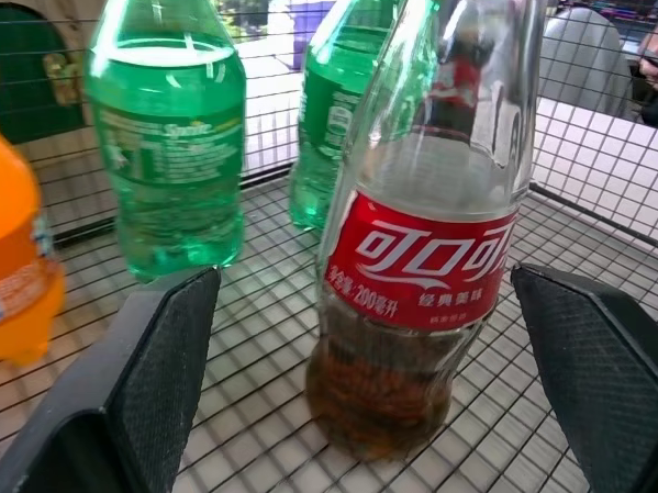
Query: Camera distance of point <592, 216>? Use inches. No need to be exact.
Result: About 13 in.
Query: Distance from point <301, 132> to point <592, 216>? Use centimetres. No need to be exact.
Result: About 24 cm.
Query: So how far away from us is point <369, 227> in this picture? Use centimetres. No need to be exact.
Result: About 11 cm.
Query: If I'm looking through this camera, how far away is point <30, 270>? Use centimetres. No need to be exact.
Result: About 16 cm.
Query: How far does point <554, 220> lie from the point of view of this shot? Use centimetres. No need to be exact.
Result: About 32 cm.
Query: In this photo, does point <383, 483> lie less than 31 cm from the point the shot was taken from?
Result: Yes.
